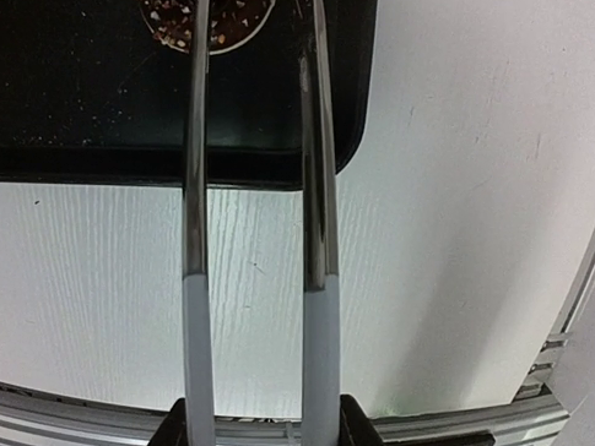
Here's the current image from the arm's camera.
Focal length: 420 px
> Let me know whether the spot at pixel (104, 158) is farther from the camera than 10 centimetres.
Yes
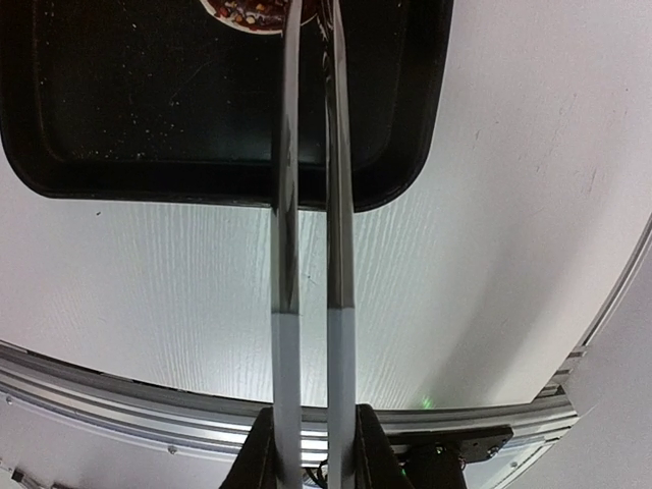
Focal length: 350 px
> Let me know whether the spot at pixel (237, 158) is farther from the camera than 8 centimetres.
Yes
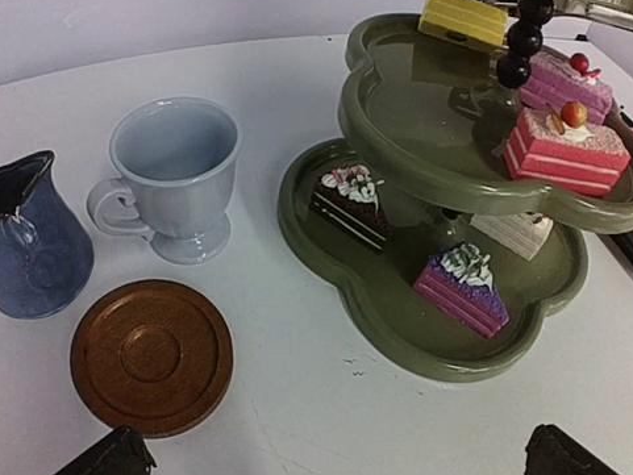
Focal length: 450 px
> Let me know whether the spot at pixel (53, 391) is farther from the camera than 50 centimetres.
No
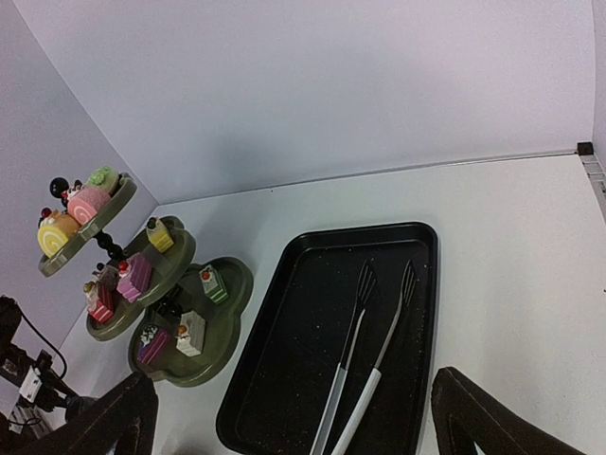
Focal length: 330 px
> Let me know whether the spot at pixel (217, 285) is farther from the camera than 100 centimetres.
No
